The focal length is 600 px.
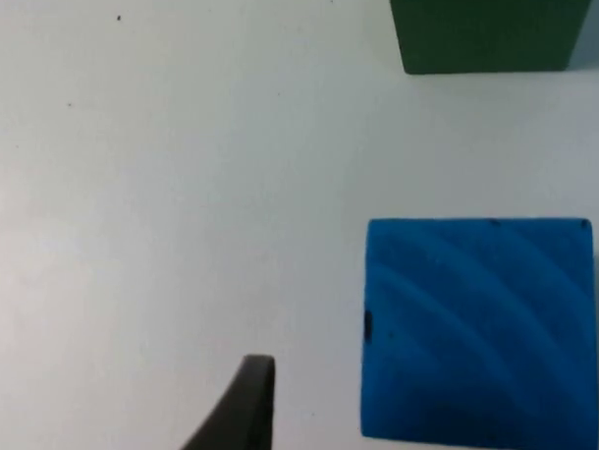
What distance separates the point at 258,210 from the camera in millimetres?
207

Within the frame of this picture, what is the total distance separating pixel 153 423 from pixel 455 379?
4.52 inches

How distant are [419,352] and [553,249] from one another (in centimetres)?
3.6

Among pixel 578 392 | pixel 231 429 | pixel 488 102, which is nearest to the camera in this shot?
pixel 231 429

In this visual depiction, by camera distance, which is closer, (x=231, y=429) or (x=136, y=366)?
(x=231, y=429)

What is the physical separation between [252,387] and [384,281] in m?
0.048

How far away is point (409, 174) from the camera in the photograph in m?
0.196

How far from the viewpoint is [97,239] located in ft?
0.727

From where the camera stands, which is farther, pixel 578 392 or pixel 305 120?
pixel 305 120

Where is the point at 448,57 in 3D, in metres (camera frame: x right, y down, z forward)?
(0.046, -0.052, 0.187)

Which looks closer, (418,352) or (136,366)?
(418,352)

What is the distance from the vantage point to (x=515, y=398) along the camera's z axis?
0.124 m

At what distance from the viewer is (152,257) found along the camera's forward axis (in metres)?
0.214

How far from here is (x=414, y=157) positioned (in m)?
0.197

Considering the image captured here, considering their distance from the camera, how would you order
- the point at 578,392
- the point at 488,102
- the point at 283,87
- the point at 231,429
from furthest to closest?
the point at 283,87 → the point at 488,102 → the point at 578,392 → the point at 231,429

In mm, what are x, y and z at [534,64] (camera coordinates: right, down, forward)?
(72, -49, 187)

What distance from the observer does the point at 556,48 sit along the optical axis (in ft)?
0.577

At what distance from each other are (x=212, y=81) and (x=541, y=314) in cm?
14.7

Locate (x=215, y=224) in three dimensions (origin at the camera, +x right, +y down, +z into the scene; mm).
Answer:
(-30, 0, 210)

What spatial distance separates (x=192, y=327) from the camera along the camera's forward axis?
204 millimetres

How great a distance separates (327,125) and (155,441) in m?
0.122

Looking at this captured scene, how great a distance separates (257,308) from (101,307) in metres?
0.059

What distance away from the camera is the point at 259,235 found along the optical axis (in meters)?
0.205
